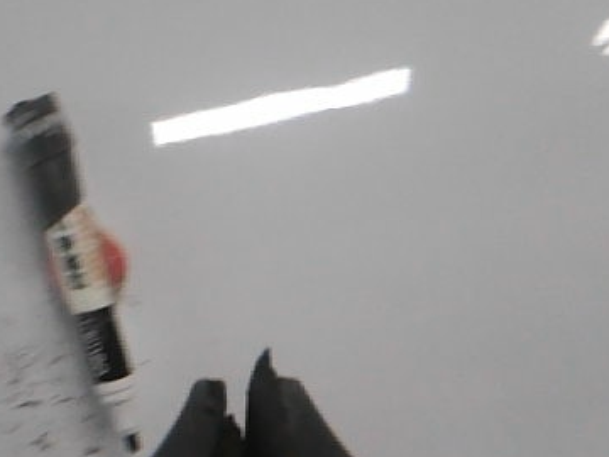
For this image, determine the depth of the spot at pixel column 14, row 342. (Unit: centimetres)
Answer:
32.0 centimetres
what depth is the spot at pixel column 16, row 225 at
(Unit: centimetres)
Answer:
31.7 centimetres
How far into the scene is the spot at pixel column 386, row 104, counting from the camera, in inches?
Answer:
13.6 inches
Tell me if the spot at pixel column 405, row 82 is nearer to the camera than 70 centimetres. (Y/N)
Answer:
Y
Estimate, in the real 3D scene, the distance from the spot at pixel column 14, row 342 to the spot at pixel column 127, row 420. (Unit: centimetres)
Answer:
5.6 centimetres
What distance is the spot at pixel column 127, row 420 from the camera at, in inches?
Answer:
12.2 inches
